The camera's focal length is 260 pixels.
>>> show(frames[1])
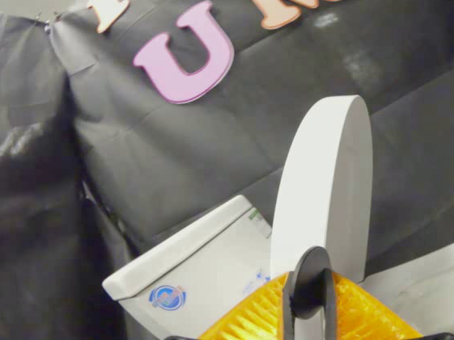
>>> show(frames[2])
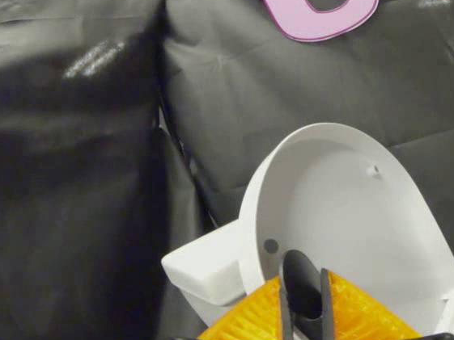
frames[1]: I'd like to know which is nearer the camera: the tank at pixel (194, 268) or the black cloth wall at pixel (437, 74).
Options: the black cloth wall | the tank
the tank

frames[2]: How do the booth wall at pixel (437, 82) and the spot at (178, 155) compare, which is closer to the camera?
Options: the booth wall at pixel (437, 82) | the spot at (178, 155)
the booth wall at pixel (437, 82)

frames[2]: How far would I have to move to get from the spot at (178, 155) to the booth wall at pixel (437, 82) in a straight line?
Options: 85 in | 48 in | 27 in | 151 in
27 in

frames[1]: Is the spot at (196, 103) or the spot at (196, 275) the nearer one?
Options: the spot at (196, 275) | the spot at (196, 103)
the spot at (196, 275)

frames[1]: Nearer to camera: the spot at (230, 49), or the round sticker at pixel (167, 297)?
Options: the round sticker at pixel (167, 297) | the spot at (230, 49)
the round sticker at pixel (167, 297)

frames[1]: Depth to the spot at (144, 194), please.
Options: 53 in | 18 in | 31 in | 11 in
31 in

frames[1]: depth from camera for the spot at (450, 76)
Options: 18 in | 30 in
18 in

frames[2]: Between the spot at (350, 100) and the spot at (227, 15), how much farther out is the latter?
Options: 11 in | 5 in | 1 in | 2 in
5 in

